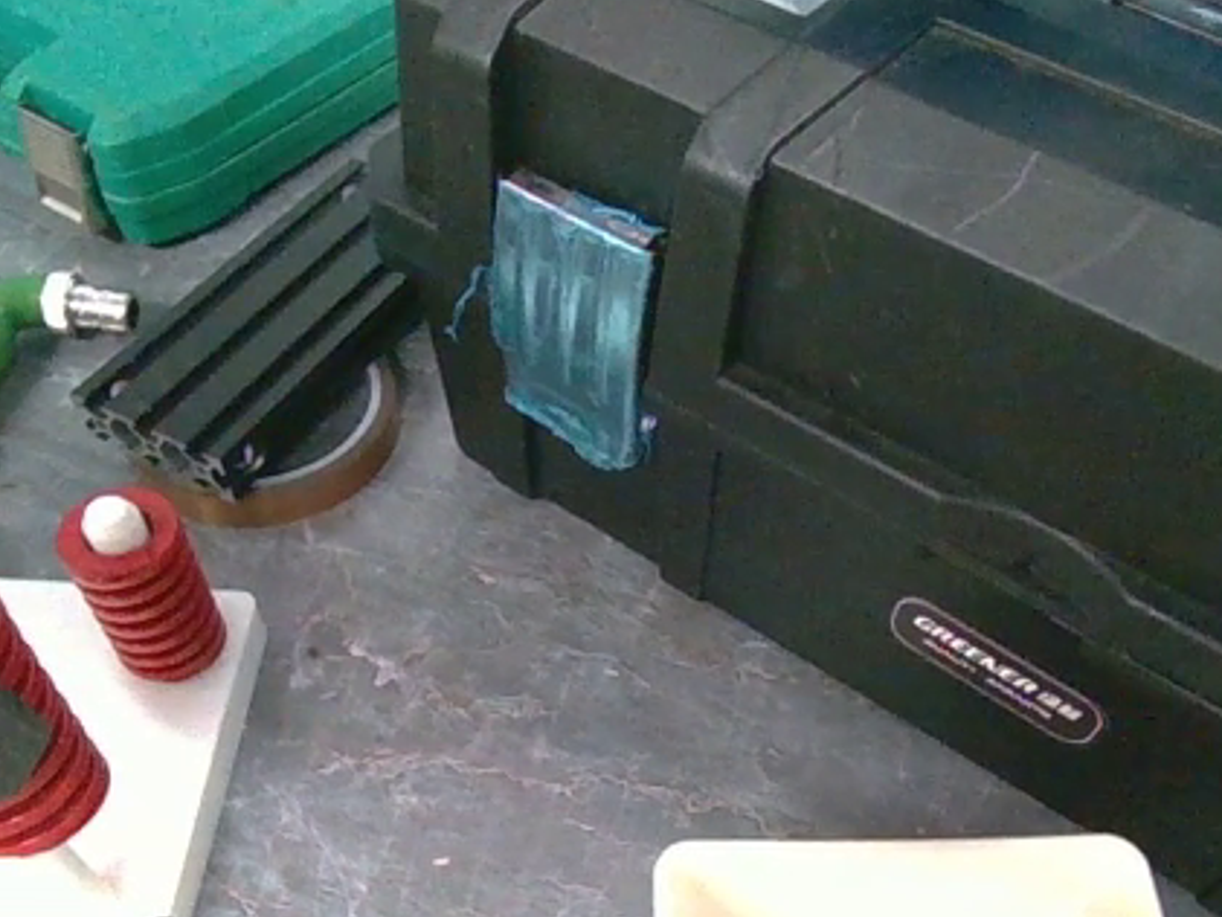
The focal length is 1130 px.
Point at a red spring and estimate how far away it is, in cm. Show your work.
Pixel: (146, 596)
Edges: (94, 612), (198, 560)
Size in pixels = √((198 − 94)² + (612 − 560)²) = 116 px
Real size ≈ 2.8 cm
Distance from the camera = focal length × real size / size in pixels = 1130 × 2.8 / 116 = 27.3 cm
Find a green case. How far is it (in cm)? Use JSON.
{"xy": [166, 53], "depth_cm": 42.9}
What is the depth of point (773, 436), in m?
0.267
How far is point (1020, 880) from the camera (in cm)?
25.2
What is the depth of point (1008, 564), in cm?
25.2
